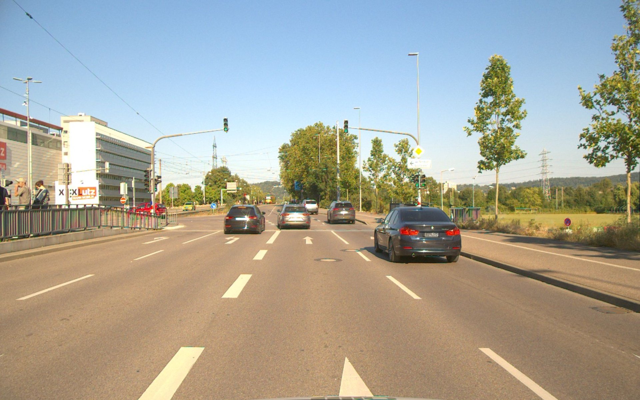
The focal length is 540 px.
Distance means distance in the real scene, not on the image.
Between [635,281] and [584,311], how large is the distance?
2494mm

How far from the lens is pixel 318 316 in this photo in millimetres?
7297

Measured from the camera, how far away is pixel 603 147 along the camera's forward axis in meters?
18.0

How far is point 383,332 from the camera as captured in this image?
6.49 m

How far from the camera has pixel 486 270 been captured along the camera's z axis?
1259 centimetres

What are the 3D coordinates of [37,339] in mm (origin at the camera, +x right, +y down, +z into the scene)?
(-3240, 1532, 6063)

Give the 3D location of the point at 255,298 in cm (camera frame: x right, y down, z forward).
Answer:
(-113, 156, 872)

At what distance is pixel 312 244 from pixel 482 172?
12.9m

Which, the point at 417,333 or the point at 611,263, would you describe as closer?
the point at 417,333

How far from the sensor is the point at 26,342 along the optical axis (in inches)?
235

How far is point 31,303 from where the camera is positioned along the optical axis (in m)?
8.26

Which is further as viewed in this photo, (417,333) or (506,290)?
(506,290)

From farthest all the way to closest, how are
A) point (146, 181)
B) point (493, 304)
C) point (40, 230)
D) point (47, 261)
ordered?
1. point (146, 181)
2. point (40, 230)
3. point (47, 261)
4. point (493, 304)

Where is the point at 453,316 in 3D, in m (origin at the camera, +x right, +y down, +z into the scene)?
(1.75, 1.56, 7.35)

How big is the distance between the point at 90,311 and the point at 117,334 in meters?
1.54

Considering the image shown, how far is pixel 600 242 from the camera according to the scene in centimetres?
1598

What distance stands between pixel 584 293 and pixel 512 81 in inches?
854

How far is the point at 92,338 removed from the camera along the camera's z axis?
6159 mm

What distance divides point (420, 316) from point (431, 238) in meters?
5.91

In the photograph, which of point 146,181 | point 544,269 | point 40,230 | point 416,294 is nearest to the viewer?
point 416,294

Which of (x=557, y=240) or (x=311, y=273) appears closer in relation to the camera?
(x=311, y=273)

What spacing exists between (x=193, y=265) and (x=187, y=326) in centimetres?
669

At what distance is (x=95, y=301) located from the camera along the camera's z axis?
8.39 meters
